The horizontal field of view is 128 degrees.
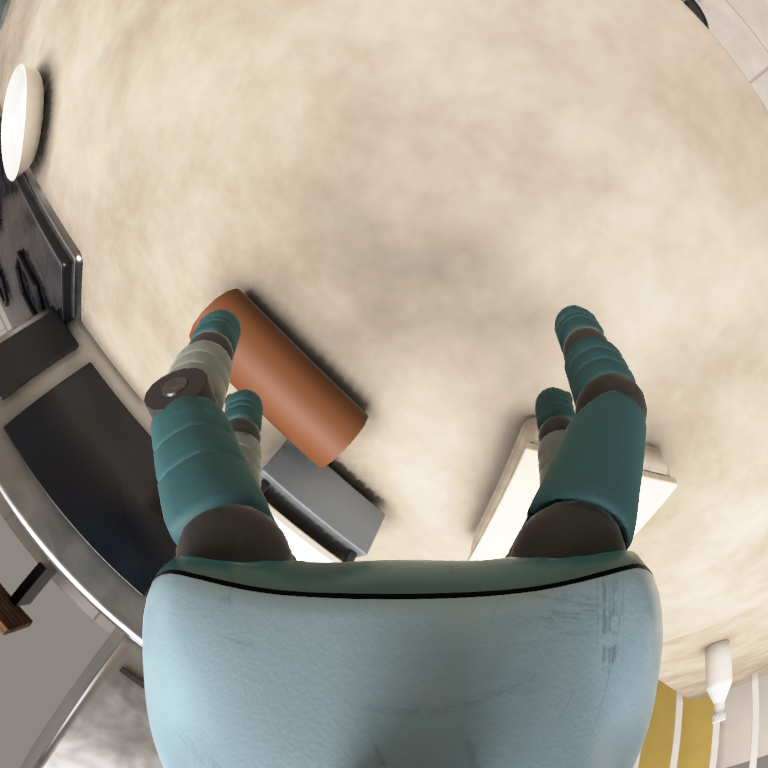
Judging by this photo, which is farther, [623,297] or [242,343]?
[242,343]

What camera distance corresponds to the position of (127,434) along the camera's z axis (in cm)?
38.7

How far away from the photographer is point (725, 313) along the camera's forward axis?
133mm

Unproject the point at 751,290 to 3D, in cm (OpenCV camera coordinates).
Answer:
(22.6, -5.7, 11.7)

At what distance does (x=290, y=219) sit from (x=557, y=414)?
20.0 cm

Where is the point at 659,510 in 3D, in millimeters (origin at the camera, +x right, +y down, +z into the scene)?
(245, 112, 222)

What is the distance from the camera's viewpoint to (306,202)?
19.8 cm

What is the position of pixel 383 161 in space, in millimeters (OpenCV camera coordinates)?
(0, -128, 170)

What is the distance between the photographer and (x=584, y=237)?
15.4 centimetres

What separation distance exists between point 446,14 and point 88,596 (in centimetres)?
62.1

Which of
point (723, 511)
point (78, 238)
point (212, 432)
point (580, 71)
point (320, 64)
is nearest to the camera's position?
point (212, 432)

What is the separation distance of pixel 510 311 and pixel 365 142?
133mm

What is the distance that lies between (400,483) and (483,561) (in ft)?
0.907

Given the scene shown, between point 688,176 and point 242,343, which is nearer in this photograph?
point 688,176

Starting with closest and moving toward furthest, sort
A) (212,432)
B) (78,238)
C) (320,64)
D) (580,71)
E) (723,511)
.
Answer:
(212,432) → (580,71) → (320,64) → (723,511) → (78,238)

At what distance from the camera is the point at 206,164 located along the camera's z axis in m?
0.202

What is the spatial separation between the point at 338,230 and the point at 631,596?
0.727 ft

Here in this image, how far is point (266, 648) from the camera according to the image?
0.026 m

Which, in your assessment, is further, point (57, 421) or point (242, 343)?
point (57, 421)

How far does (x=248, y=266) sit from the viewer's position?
9.46 inches

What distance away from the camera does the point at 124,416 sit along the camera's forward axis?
15.55 inches

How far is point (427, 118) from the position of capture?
0.148 meters

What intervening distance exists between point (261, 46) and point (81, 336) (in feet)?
1.633
